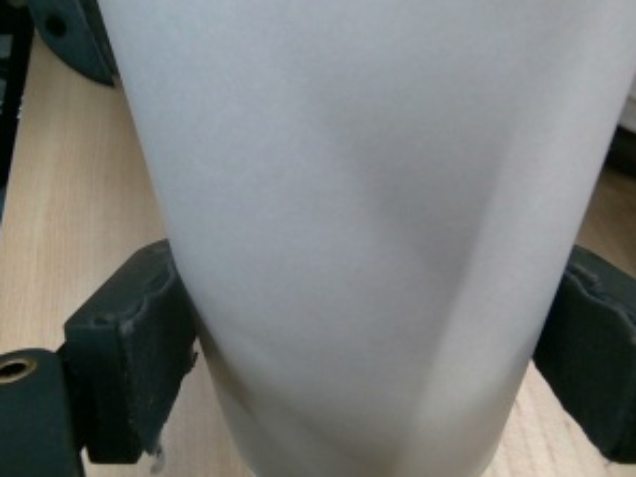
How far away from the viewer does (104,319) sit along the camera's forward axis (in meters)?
0.068

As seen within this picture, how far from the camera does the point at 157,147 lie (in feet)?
0.199

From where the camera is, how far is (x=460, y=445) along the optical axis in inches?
3.26

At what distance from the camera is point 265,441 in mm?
88

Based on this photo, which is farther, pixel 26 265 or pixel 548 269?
pixel 26 265

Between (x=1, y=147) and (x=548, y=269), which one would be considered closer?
(x=548, y=269)

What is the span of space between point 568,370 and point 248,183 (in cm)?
6.7

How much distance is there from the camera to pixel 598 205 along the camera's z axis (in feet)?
0.644

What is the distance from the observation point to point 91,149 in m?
0.248

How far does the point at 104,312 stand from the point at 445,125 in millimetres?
55

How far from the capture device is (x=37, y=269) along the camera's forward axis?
0.707 ft

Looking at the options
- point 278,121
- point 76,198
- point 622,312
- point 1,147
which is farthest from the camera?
point 1,147

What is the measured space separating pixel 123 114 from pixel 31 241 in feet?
0.274

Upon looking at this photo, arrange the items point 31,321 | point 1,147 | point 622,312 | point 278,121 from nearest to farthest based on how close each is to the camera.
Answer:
point 278,121
point 622,312
point 31,321
point 1,147

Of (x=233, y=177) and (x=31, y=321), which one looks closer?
(x=233, y=177)

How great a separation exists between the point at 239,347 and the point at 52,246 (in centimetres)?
18.6

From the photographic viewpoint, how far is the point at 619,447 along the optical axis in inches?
2.83

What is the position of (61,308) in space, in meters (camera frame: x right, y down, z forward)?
(-0.113, 0.031, 0.204)

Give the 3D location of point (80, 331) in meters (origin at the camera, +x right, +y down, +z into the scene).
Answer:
(-0.034, 0.013, 0.067)

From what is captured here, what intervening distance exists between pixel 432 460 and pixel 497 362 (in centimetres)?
2.4

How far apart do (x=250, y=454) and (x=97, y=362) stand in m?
0.045

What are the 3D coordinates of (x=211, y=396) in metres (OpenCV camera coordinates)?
(-0.041, 0.060, 0.178)

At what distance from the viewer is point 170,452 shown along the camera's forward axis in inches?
6.67
